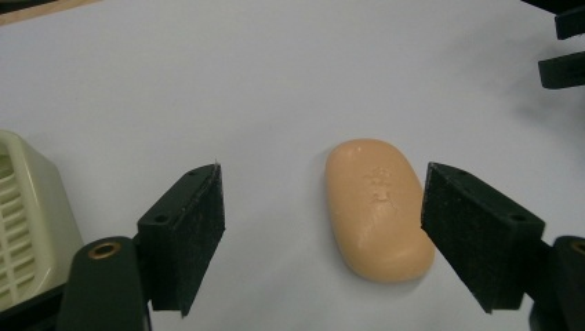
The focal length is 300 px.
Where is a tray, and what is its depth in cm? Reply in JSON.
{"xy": [31, 222], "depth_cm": 14.5}
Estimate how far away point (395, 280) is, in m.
0.16
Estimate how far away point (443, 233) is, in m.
0.09
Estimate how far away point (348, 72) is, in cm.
27.3
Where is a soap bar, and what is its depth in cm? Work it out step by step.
Pixel: (375, 207)
Edge pixels: (362, 139), (392, 282)
Size in the image = √((392 - 362)² + (282 - 139)²) = 146 px
Actual size ≈ 8.8 cm
Distance = focal length × actual size / size in the image = 300 × 8.8 / 146 = 18.1 cm
